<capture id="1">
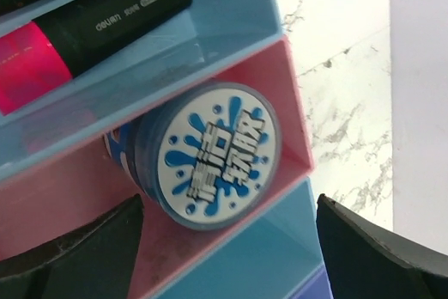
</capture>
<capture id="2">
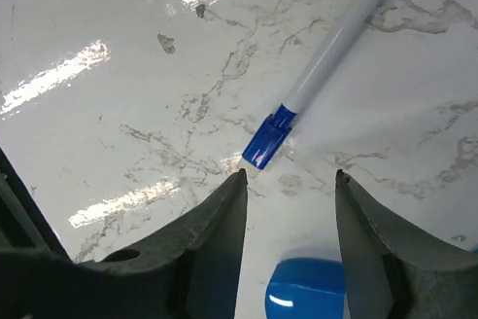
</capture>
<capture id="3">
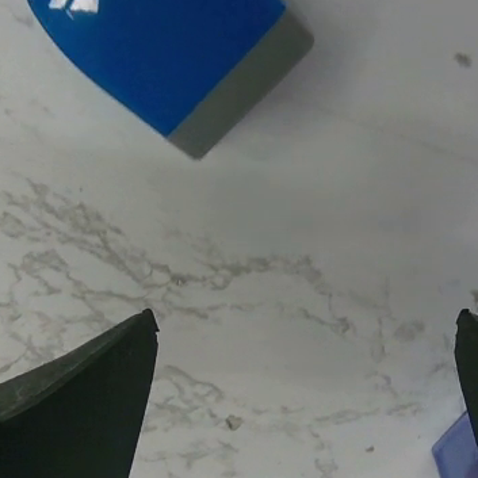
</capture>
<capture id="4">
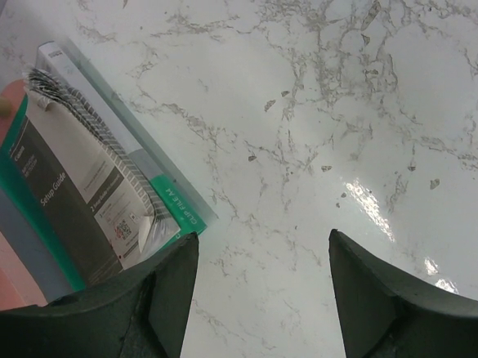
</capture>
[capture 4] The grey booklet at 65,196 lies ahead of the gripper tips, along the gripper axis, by 19.2 centimeters.
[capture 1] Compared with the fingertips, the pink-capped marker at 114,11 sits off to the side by 5.1 centimeters left.
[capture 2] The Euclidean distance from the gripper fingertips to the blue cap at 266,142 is 3.8 centimeters.
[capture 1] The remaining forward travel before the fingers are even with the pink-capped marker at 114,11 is 6.7 centimeters.
